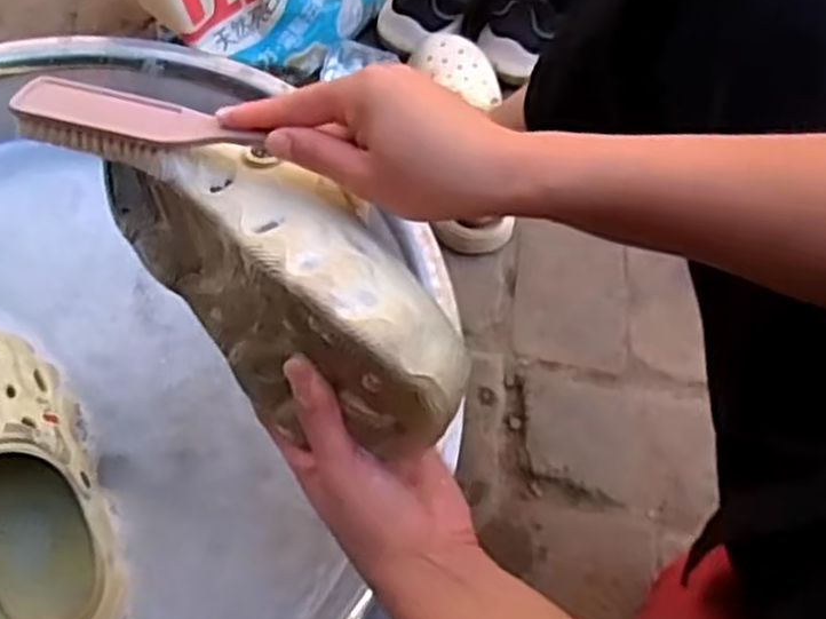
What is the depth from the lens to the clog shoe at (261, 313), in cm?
46.2
